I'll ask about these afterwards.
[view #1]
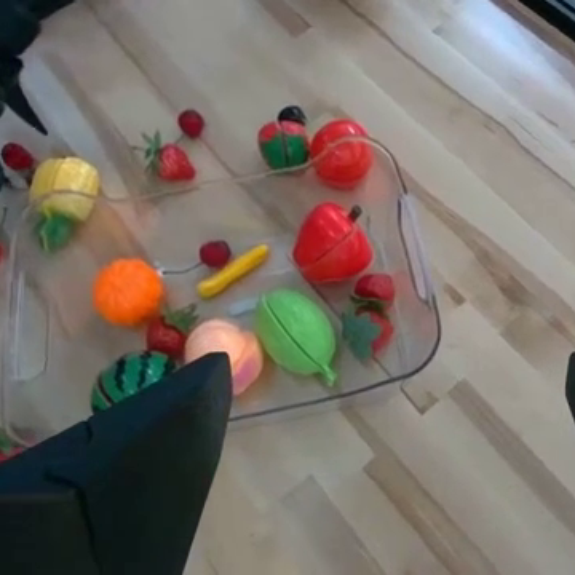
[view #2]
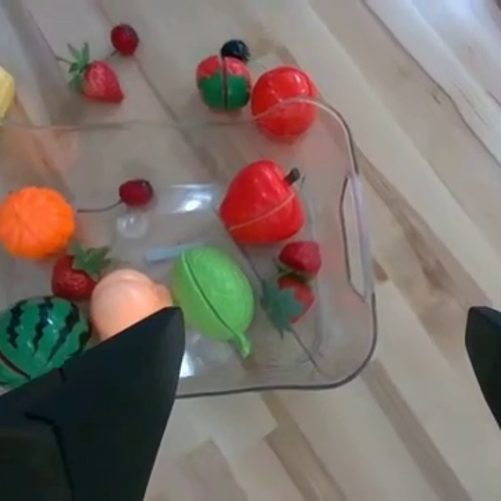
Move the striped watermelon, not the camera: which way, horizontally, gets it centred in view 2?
right

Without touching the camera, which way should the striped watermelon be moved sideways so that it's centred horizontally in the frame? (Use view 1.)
right

